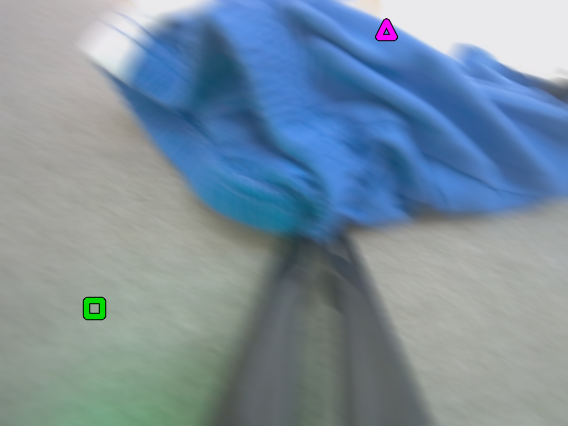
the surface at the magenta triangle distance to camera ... 9 centimetres.
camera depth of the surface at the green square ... 8 centimetres.
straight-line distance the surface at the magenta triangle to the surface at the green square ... 12 centimetres.
